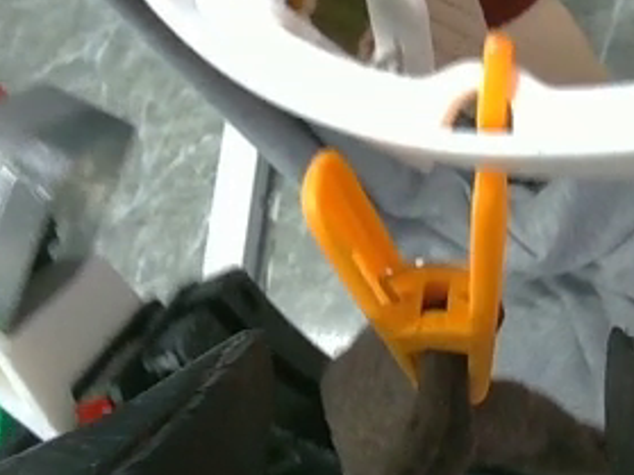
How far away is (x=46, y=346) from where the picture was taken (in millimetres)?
202

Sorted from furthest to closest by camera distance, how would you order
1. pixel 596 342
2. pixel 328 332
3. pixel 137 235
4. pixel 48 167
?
1. pixel 137 235
2. pixel 328 332
3. pixel 596 342
4. pixel 48 167

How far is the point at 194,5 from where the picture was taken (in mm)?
153

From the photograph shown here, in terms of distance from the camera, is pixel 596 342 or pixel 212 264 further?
pixel 212 264

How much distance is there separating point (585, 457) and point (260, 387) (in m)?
0.11

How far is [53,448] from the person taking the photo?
9.9 centimetres

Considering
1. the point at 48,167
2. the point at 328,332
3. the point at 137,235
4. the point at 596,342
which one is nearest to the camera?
the point at 48,167

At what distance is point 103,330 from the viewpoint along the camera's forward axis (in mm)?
221

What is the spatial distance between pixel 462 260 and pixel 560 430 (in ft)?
0.88

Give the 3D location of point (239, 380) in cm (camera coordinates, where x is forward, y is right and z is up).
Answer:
(12.9, -1.0, -2.0)

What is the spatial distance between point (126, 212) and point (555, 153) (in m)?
0.62

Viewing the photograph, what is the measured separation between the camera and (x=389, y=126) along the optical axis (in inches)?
4.52

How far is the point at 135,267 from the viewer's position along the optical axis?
0.68 meters

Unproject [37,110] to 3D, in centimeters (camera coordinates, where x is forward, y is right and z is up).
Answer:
(19.5, -5.7, 2.6)

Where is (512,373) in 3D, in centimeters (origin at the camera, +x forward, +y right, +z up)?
(51.5, 11.5, -8.0)

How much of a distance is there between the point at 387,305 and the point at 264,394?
25mm

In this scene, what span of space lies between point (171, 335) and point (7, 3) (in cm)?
68.1

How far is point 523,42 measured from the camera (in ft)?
1.28

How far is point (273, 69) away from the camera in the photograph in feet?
0.43

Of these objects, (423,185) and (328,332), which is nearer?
(423,185)

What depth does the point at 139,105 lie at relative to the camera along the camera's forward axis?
715 mm

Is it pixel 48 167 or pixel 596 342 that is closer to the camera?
pixel 48 167

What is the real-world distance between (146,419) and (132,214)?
0.60 metres
